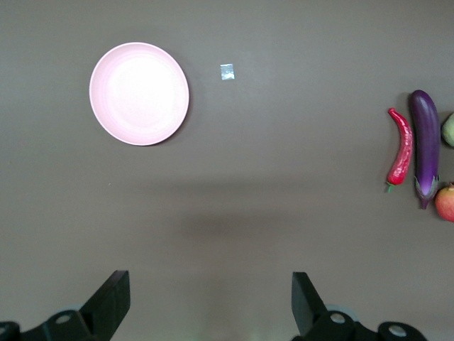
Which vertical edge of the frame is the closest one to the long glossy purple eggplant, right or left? right
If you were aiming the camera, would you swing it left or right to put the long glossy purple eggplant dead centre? right
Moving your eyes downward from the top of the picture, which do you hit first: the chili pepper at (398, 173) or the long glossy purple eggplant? the long glossy purple eggplant
